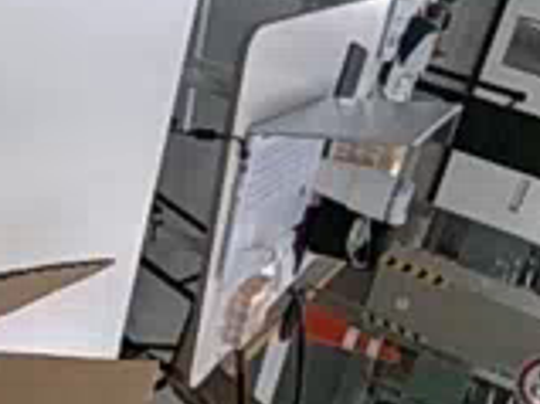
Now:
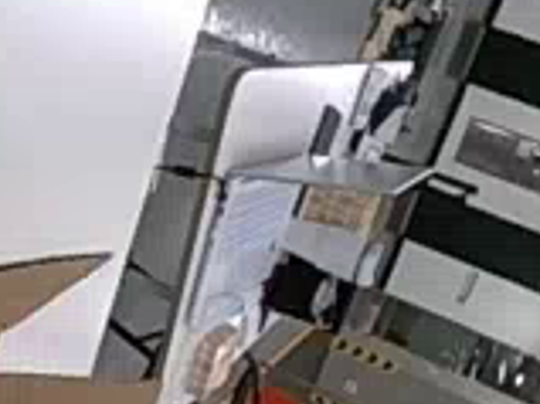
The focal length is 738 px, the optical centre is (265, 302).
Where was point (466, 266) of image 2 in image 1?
[518, 174]
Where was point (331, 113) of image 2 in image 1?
[355, 51]
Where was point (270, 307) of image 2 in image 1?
[304, 248]
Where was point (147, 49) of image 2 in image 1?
[141, 57]
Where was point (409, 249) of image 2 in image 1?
[457, 159]
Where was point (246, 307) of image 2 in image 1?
[278, 254]
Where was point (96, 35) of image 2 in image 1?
[87, 59]
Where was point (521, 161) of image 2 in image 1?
out of view
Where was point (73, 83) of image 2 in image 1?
[68, 107]
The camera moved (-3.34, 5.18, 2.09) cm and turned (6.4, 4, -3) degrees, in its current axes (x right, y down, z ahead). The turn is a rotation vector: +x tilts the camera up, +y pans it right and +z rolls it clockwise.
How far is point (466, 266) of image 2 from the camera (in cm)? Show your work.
Same point in image 1: (518, 174)
Lens distortion: small
Corrected for the turn = (518, 174) rotated by (-6.4, -4, 3) degrees = (463, 271)
Parallax in y = 271 - 266 = 5 px, too small to triangulate
Depth by eye ≈ 1059.1 cm
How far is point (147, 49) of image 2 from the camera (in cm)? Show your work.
Same point in image 1: (141, 57)
Lens distortion: small
Corrected for the turn = (141, 57) rotated by (-6.4, -4, 3) degrees = (103, 136)
Parallax in y = 136 - 49 = 87 px
Pixels from centre = 136 - 302 = -166 px
Depth = (focal length · move down - pixels from centre · move ahead) / parallax = (738 · 5.18 - (-166) · 2.09) / 87 = (3822.84 - (-346.94)) / 87 = 4169.78 / 87 = 47.9 cm
